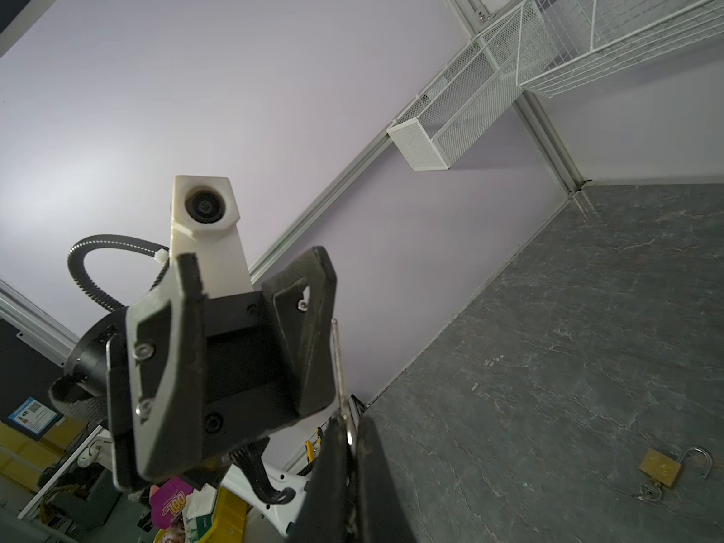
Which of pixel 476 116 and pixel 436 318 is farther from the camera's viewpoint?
pixel 436 318

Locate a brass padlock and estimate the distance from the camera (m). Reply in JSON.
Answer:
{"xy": [661, 467], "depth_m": 0.324}

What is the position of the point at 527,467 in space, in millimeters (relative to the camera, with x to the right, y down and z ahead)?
(213, 237, 413)

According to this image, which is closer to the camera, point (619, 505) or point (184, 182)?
point (184, 182)

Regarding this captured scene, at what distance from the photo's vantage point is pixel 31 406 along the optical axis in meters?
0.648

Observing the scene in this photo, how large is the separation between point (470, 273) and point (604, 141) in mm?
357

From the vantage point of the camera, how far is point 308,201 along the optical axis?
639 millimetres

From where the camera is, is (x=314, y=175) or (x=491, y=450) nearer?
(x=491, y=450)

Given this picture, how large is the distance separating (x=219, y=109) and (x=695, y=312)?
0.792 meters

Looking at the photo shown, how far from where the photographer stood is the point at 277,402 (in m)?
0.144

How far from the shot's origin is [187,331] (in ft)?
0.277

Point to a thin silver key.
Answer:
(337, 367)

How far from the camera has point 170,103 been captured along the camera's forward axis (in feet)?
1.810

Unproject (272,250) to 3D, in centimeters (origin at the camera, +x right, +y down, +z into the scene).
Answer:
(-18.6, -4.2, 62.2)

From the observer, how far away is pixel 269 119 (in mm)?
592

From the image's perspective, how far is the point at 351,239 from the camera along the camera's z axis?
0.668 metres

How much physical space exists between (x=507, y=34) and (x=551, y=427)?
0.624 m

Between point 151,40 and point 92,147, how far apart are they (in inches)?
8.48

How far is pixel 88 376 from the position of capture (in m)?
0.186
